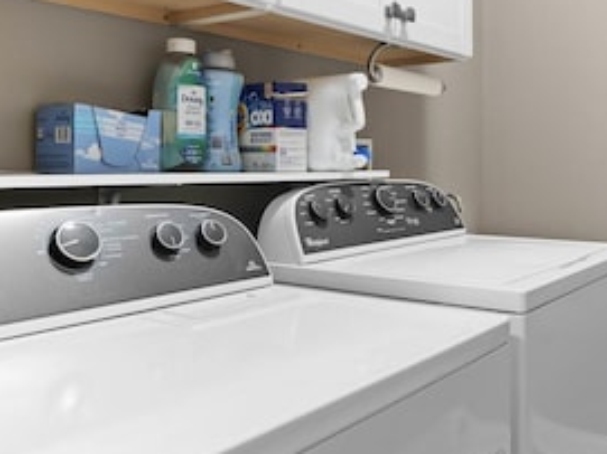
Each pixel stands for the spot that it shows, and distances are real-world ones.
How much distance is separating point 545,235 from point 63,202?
1.70 metres

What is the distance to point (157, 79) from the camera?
1492mm

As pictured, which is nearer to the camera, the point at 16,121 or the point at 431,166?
the point at 16,121

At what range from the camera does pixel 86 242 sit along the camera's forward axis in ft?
3.72

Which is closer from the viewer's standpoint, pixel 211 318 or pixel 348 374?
pixel 348 374

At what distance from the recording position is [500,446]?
1.00 m

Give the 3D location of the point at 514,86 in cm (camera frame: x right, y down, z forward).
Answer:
(83, -56, 253)

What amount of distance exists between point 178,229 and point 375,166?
1075 millimetres

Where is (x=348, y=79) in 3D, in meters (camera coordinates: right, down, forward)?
(0.12, -0.36, 1.64)

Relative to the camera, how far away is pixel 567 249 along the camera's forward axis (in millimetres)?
1575

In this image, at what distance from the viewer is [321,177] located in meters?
1.61

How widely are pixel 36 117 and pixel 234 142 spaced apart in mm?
367

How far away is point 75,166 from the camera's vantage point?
1.31 m

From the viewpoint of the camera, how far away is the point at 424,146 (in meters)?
2.36

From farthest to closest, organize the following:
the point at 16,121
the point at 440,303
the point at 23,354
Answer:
the point at 16,121, the point at 440,303, the point at 23,354

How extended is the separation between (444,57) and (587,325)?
976mm

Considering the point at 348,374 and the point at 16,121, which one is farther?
the point at 16,121

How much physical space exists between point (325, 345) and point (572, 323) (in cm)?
57

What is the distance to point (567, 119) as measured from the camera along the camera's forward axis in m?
2.38

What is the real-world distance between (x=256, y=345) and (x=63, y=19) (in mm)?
857

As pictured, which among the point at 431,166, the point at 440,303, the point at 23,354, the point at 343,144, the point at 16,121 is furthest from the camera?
the point at 431,166

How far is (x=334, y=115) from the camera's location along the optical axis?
167cm

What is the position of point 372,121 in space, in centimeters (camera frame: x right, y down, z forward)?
(23, -34, 218)
